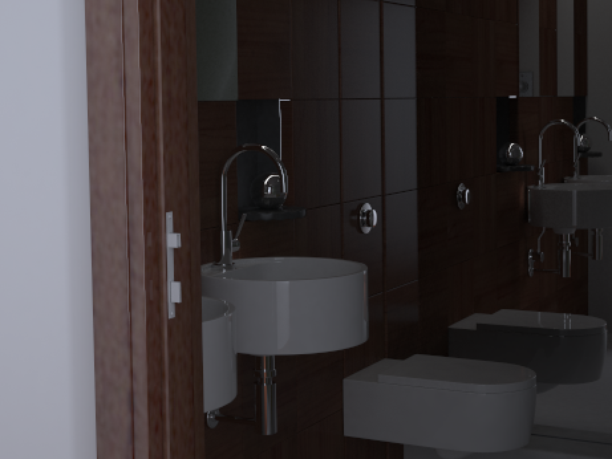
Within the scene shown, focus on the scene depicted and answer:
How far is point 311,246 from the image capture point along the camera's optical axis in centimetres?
344

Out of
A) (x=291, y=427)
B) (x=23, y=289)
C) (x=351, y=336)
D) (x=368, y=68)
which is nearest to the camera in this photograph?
(x=23, y=289)

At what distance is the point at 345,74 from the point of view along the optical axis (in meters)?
3.61

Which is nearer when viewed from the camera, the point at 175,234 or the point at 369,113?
the point at 175,234

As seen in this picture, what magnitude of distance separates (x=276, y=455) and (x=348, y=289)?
2.60 feet

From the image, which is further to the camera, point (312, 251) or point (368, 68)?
point (368, 68)

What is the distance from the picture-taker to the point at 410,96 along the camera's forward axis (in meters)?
4.07

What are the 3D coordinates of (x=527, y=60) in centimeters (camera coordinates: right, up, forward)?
(73, 56, 394)

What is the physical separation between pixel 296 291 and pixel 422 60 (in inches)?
66.7

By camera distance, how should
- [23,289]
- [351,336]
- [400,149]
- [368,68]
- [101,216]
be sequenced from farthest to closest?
[400,149] > [368,68] > [351,336] > [23,289] > [101,216]

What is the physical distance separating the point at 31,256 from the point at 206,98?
4.36 feet

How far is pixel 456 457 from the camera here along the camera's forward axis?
3.66 m

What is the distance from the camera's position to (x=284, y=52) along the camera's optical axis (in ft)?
10.7

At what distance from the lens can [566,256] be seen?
3.96 metres

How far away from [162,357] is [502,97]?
8.83ft

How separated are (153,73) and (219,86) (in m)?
1.47

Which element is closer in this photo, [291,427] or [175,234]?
[175,234]

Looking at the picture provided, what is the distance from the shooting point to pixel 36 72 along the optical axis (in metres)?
1.58

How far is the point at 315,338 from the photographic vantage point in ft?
8.71

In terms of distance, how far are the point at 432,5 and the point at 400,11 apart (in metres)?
0.16

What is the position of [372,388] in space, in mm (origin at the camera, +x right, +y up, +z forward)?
(199, -479, 3621)

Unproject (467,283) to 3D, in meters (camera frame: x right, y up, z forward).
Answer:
(0.55, -0.18, 4.11)

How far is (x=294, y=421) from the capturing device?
11.1ft
